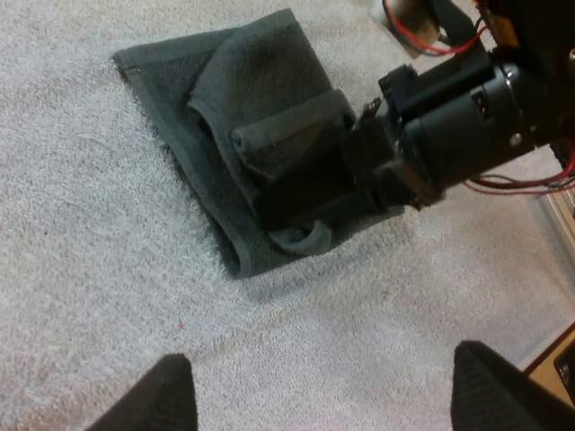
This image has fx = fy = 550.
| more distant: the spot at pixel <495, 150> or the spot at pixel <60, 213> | spot at pixel <60, 213> |
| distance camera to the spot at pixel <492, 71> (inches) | 9.3 |
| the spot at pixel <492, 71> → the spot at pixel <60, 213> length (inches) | 8.9 |
